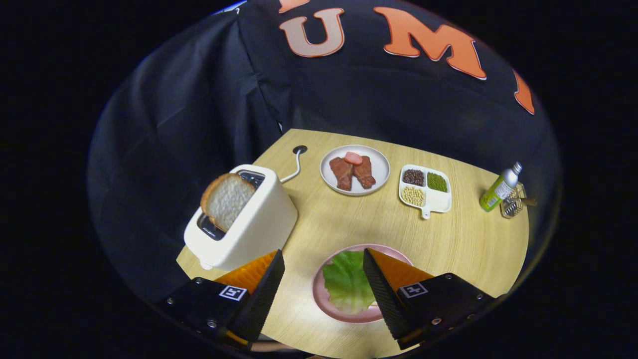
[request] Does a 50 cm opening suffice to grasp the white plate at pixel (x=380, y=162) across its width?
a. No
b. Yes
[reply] b
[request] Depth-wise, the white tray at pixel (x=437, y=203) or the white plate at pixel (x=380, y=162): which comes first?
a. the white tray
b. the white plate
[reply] a
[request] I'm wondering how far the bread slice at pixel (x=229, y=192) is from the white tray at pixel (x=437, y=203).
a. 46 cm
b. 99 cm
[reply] a
